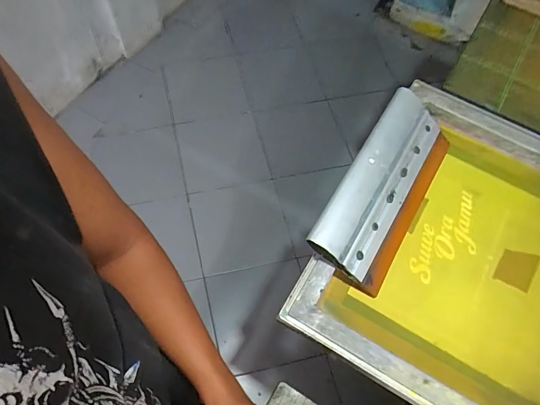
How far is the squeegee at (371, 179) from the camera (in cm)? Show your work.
Endpoints: (432, 115), (338, 269)
Real span ≈ 25.8 cm
Apparent span = √((432 − 338)² + (269 − 115)²) = 180 px
Focal length ≈ 340 px
Depth = focal length × real span / apparent span = 340 × 25.8 / 180 = 48.7 cm
